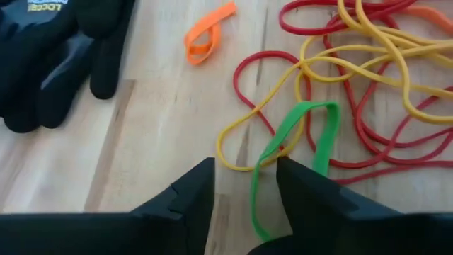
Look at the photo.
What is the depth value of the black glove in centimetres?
14.5 cm
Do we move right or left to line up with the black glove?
left
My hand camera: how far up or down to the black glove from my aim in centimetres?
up: 6.3 cm
